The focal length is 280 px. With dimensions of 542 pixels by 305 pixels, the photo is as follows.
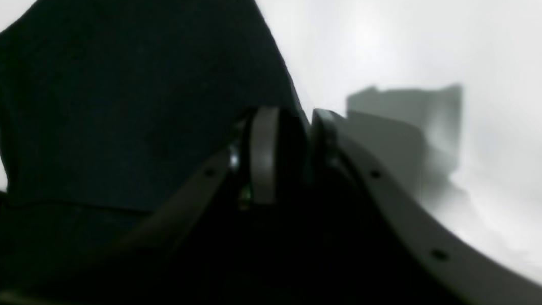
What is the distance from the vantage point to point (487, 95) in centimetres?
9.1

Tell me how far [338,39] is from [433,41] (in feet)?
0.11

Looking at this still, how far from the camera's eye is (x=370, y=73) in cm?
10.3

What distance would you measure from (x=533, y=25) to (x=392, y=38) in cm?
4.3

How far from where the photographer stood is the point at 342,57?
0.347ft

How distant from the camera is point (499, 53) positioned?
8.7cm

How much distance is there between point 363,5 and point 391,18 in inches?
0.45

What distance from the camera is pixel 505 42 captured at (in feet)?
0.28

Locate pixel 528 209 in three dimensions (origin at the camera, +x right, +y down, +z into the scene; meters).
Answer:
(0.093, 0.020, 0.093)

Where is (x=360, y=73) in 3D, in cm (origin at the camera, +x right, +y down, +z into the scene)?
(3.4, -3.0, 10.5)

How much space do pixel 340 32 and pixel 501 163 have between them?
7.5 cm

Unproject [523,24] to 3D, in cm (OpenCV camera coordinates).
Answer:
(8.1, -4.1, 8.3)

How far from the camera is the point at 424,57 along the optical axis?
95 mm

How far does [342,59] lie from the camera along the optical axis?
106 mm

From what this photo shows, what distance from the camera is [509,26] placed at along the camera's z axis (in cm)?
8.5

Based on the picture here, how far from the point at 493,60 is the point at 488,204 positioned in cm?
5.2

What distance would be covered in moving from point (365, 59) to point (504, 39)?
0.04 m

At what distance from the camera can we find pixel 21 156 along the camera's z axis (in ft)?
0.60
